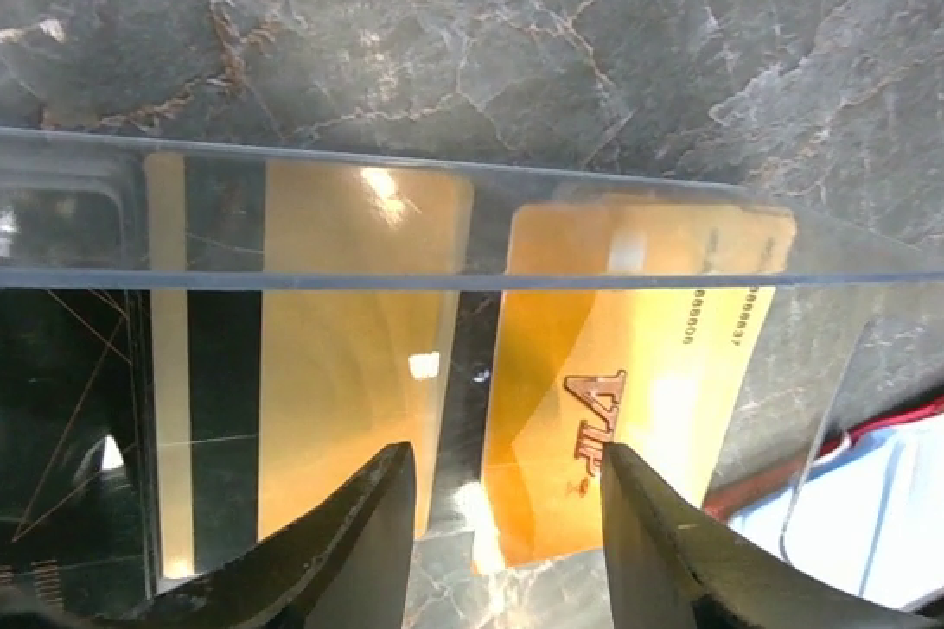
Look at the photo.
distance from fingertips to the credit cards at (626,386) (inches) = 1.4
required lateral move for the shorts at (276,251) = not in this picture
